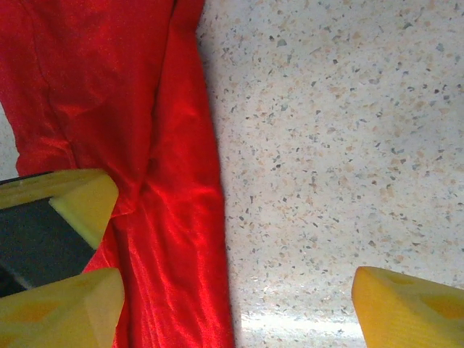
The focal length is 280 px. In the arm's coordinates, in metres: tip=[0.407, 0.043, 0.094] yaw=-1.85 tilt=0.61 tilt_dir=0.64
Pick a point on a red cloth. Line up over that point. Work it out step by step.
Red cloth: pixel (104, 90)
Spot straight below the gripper: (305, 222)
Error right in the image ≈ -0.147 m
Error up in the image ≈ 0.088 m
Image right, in the arm's axes = (cos(yaw), sin(yaw)) = (cos(-1.85), sin(-1.85)) = (-0.276, -0.961)
Image up, in the arm's axes = (-sin(yaw), cos(yaw)) = (0.961, -0.276)
Move = error right × image right + error up × image up = -0.147 × (-0.276, -0.961) + 0.088 × (0.961, -0.276) = (0.125, 0.117) m
Goal = tip + move = (0.407, 0.043) + (0.125, 0.117) = (0.532, 0.160) m
Length of the move = √(0.125² + 0.117²) = 0.171 m
Lined up to begin with (within 0.02 m)? 0.171 ≥ 0.02, so no
